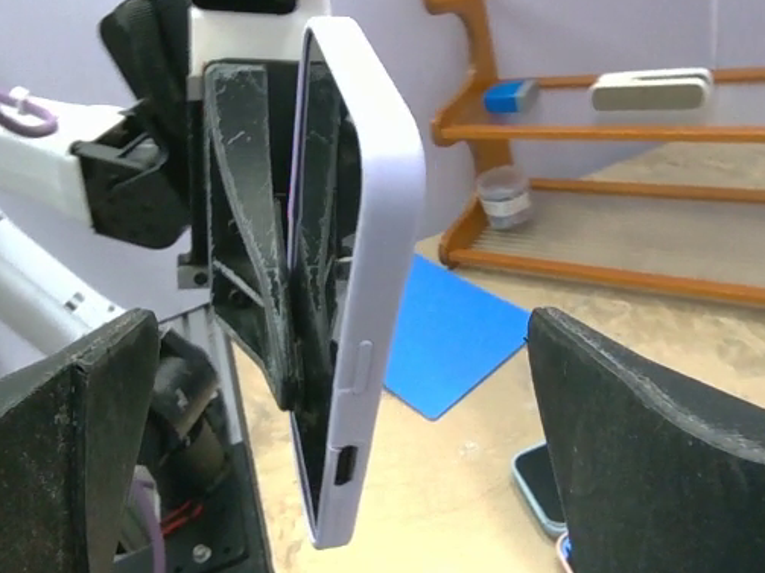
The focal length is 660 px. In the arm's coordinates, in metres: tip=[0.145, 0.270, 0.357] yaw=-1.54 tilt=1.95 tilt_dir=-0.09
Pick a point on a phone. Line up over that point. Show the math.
Phone: at (358, 181)
Where the gripper would land: (342, 319)
Gap right in the image ≈ 0.013 m
Gap up in the image ≈ 0.001 m
Image right, in the arm's axes = (cos(yaw), sin(yaw)) = (cos(-1.54), sin(-1.54)) = (0.031, -1.000)
Image up, in the arm's axes = (-sin(yaw), cos(yaw)) = (1.000, 0.031)
Move = gap right × image right + gap up × image up = 0.013 × (0.031, -1.000) + 0.001 × (1.000, 0.031) = (0.001, -0.013) m
New position = tip + move = (0.145, 0.270) + (0.001, -0.013) = (0.146, 0.257) m
Distance to move = √(0.001² + (-0.013)²) = 0.013 m
Lined up to begin with (within 0.02 m)? 0.013 < 0.02, so yes
